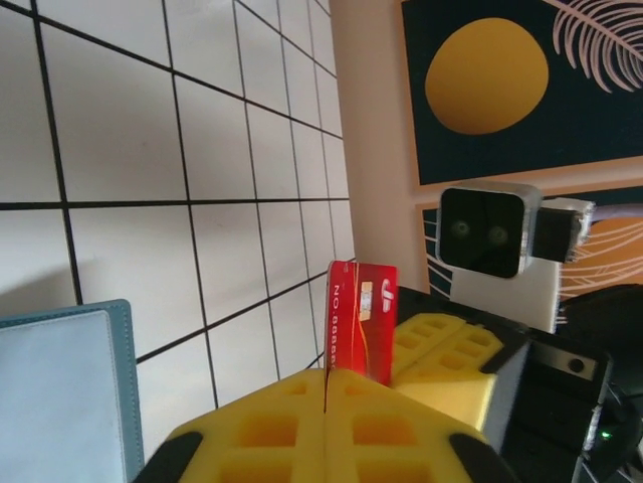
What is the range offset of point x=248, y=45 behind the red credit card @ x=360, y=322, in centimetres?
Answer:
28.9
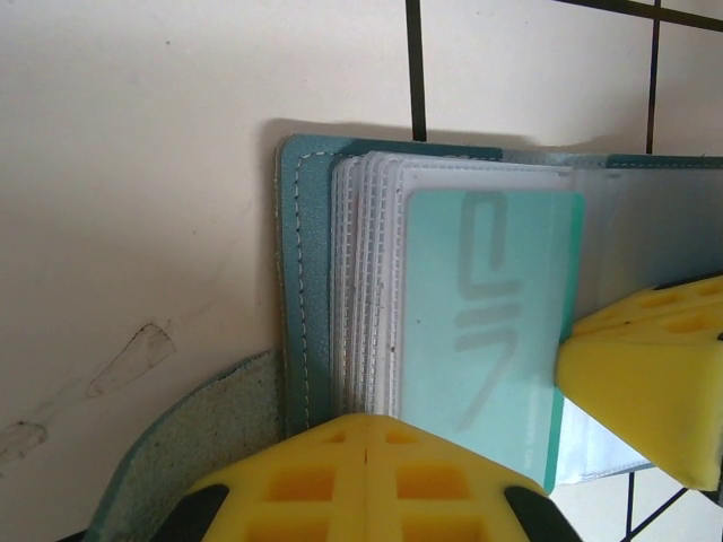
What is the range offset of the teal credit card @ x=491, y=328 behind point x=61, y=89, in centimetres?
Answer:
3.9
